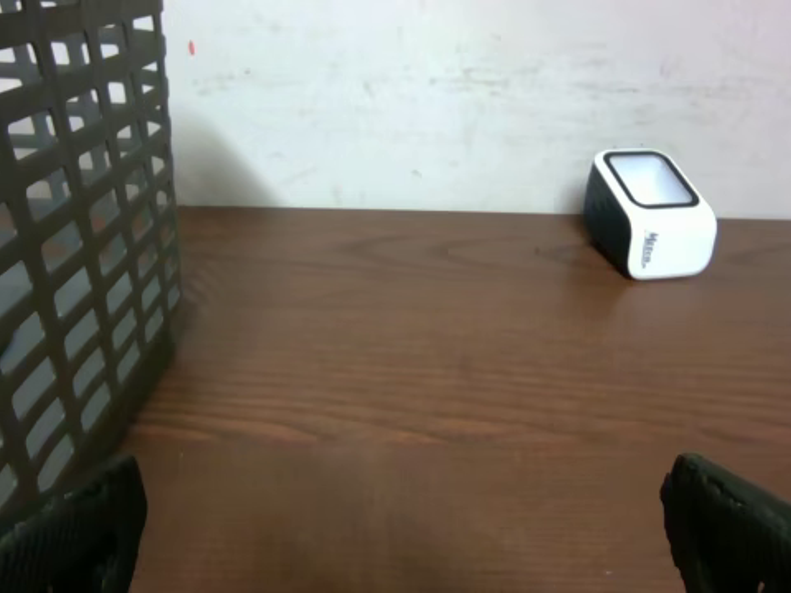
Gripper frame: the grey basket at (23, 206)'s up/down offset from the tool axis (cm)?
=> up 1.5
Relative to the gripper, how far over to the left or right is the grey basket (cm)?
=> left 14.1
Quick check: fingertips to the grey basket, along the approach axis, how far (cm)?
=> 12.4
